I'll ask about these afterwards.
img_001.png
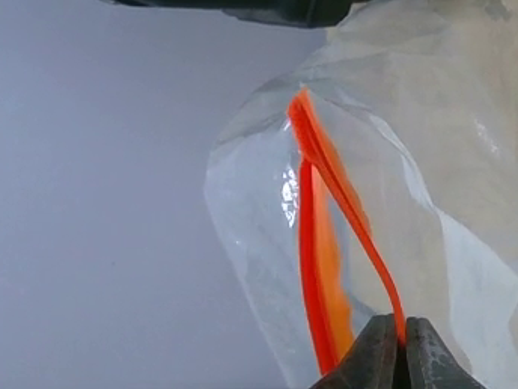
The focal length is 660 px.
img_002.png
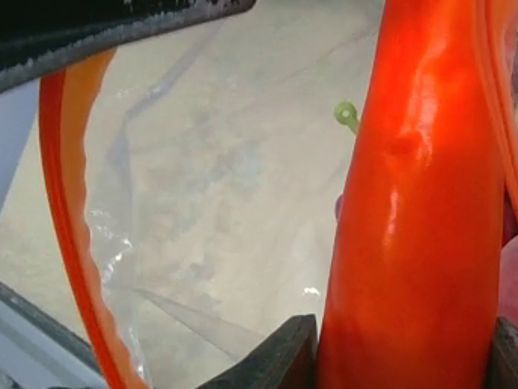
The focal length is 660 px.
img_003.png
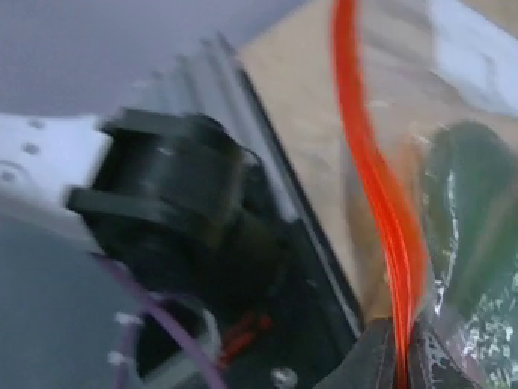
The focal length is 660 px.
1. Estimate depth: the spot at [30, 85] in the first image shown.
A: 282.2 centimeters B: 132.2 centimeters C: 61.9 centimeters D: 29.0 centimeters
C
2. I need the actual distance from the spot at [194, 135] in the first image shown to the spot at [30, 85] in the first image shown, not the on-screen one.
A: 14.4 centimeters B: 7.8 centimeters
A
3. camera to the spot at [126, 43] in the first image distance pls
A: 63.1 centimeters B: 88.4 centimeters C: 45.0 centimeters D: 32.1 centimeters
A
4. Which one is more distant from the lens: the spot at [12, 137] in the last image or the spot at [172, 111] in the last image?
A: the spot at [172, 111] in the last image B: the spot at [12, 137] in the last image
A
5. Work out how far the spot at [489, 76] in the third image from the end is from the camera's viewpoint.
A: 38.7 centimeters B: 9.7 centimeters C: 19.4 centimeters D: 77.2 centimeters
A
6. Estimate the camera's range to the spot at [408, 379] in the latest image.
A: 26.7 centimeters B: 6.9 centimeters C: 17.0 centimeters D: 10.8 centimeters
D
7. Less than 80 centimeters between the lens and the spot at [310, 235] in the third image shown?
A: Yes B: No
A
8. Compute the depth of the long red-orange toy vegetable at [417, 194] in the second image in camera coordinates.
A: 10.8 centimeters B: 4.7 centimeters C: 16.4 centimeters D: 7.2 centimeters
A
